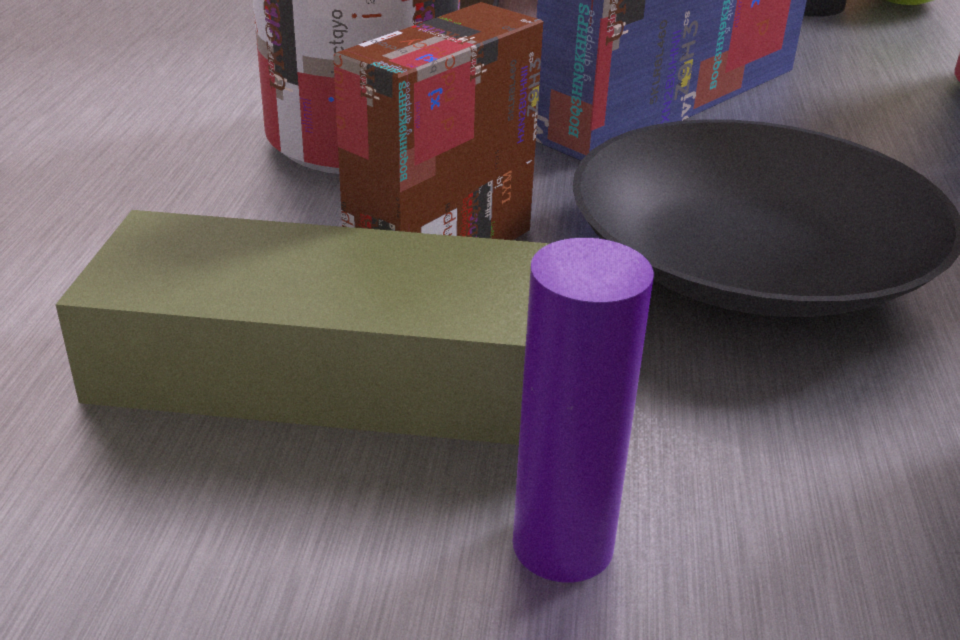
The z-distance from the camera to the cylinder located at [578, 403] is 23.6 centimeters.
The nearer to the camera, of the box located at [441, 125] and the block located at [304, 325], is the block.
The bowl located at [768, 215] appears at a camera distance of 42.5 centimeters.
Measured from the camera, point [755, 86] is 54.8 centimeters away.
